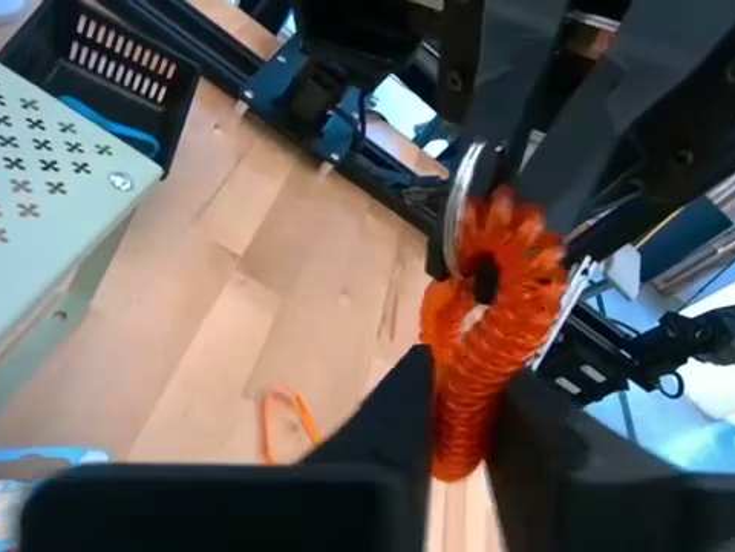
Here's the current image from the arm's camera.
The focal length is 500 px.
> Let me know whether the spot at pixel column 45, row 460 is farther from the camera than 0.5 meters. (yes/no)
No.
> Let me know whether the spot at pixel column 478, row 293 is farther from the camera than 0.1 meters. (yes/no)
No.
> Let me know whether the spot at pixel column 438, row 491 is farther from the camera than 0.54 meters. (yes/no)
No.
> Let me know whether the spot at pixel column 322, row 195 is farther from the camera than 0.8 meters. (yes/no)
No.
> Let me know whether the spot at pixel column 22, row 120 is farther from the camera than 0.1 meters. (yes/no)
Yes.
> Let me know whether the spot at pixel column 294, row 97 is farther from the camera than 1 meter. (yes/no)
No.
